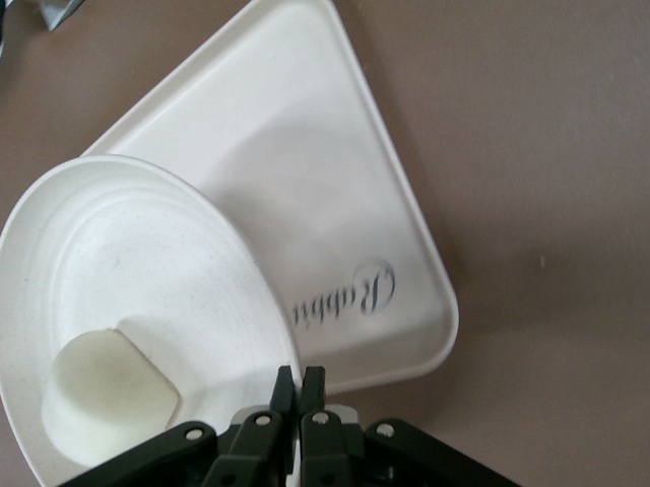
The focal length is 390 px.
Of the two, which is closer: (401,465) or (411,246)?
(401,465)

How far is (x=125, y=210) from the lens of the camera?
182 mm

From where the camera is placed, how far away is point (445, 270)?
0.204 metres

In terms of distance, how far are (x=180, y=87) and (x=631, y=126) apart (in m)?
0.250

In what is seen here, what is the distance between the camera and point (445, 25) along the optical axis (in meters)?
0.188

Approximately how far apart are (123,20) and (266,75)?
13.6 cm

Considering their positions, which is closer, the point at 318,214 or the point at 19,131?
the point at 318,214

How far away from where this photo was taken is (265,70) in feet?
0.757

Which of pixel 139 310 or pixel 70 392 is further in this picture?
pixel 139 310

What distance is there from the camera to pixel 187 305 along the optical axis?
0.183 meters

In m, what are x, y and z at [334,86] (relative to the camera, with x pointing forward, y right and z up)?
(0.213, 0.004, 0.086)

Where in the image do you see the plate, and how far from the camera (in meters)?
(133, 275), 0.192 meters

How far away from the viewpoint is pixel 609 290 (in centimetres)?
17.4

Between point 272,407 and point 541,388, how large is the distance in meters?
0.142

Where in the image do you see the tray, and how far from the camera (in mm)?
[306,194], 232 mm

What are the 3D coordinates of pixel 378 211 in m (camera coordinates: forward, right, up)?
(0.214, 0.028, 0.018)

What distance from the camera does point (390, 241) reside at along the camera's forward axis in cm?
21.3

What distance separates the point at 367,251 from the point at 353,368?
72 millimetres

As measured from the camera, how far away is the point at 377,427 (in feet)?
0.365

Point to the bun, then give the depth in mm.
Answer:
(107, 390), 175 mm
